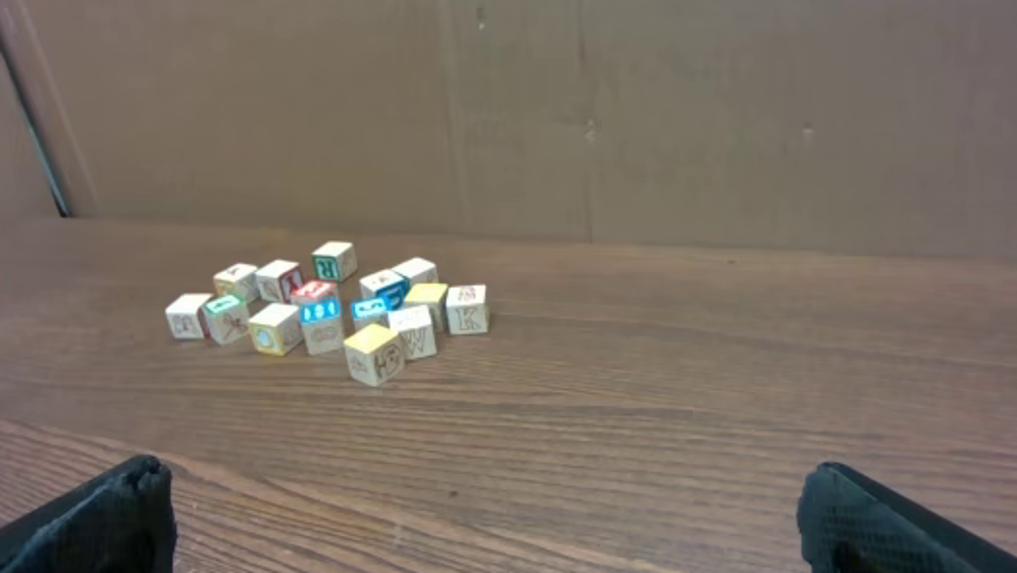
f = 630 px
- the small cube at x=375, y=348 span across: 44 mm
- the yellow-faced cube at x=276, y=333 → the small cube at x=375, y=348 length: 104 mm
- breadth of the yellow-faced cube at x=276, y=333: 39 mm
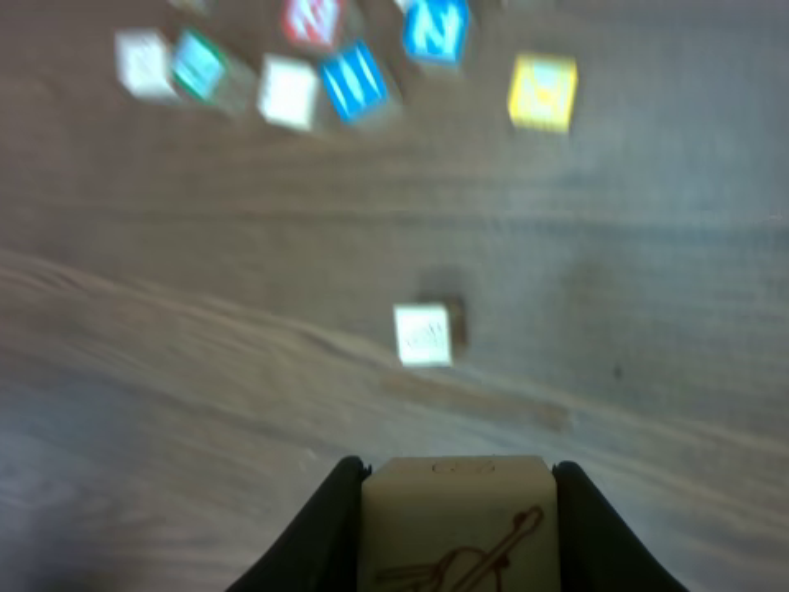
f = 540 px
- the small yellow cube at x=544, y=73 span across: 31 mm
